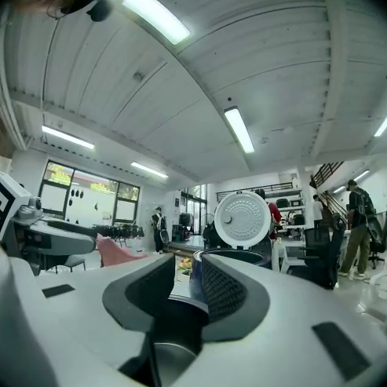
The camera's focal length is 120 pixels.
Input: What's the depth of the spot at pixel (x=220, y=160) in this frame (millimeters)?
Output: I'd estimate 3284 mm.
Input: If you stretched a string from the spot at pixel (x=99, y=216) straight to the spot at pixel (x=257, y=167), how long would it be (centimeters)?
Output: That's roughly 537.3 cm.
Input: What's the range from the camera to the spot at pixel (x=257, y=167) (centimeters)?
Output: Roughly 340.6 cm from the viewpoint.
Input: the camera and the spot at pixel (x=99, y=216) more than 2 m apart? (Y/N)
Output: Y
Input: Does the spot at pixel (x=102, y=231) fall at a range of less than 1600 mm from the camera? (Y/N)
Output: N
